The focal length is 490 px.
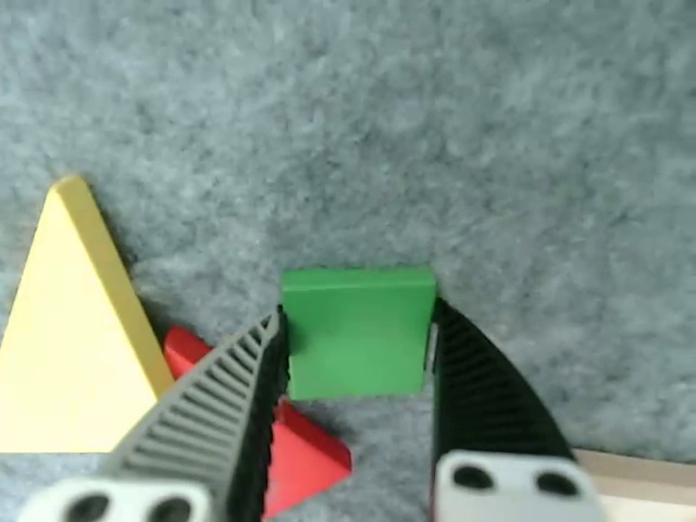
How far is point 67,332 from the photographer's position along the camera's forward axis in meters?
0.106

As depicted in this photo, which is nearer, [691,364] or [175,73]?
[175,73]

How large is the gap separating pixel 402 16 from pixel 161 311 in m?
0.082

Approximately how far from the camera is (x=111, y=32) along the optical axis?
0.271 feet

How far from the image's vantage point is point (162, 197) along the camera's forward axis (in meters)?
0.100

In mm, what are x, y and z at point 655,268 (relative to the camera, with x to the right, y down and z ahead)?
(69, 1, 110)

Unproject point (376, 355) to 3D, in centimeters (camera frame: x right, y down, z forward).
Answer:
(0.7, 2.2, 12.0)

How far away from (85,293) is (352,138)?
0.205 ft

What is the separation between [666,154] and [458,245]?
43 millimetres

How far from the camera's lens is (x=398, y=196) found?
100 mm

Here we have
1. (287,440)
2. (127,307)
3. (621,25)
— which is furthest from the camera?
(287,440)

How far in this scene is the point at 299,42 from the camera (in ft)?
0.275

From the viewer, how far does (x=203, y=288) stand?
113 millimetres

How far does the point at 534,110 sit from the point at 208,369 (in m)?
0.080

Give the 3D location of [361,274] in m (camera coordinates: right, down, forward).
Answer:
(0.003, 0.003, 0.110)

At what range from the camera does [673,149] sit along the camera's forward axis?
0.310 ft

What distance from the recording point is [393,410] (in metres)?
0.136

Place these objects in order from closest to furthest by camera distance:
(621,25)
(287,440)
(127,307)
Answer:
(621,25)
(127,307)
(287,440)

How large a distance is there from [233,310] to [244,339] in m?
0.012

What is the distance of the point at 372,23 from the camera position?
0.082 m

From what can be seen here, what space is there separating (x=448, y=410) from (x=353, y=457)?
6.9 centimetres

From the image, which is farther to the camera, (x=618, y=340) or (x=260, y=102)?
(x=618, y=340)

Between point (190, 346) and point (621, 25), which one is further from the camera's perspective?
point (190, 346)
